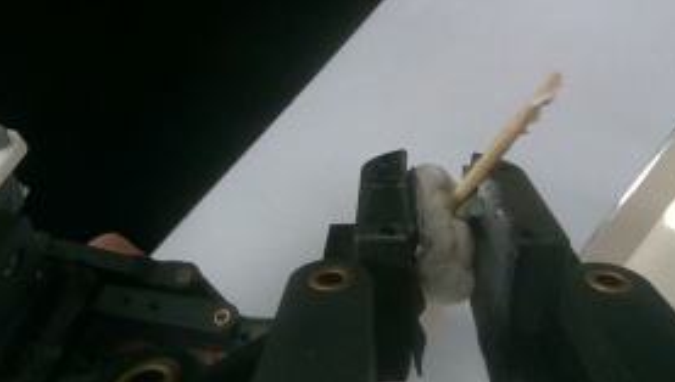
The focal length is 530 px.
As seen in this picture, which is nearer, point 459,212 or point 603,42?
point 459,212

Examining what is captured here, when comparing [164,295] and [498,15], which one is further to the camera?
[498,15]

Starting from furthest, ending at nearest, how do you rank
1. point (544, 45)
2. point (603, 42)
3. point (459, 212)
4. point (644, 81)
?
1. point (544, 45)
2. point (603, 42)
3. point (644, 81)
4. point (459, 212)

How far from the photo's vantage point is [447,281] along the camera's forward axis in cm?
9.1

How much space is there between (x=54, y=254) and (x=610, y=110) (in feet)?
0.782

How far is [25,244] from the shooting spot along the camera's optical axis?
164 mm

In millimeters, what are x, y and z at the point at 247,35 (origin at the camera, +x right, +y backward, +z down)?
(-134, -805, -236)

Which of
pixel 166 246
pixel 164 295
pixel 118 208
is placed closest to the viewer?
pixel 164 295

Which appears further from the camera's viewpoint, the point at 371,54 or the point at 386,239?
the point at 371,54

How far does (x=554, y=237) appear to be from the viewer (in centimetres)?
7.5

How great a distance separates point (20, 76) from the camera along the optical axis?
0.804 m

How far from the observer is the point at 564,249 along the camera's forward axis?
7.4cm

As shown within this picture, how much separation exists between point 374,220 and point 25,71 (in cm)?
86.8

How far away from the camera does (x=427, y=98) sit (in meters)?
0.338

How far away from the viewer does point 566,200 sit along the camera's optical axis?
0.757ft

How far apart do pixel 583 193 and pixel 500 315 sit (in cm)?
17.0

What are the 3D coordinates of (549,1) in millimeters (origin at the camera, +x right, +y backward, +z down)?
(132, -312, -118)

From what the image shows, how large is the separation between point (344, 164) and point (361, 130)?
29mm

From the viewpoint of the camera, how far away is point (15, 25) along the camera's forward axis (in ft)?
2.540

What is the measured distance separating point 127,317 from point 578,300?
15.0 centimetres

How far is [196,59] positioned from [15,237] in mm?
699

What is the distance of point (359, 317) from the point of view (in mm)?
65

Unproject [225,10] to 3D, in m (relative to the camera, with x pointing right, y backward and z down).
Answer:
(-0.163, -0.788, -0.267)
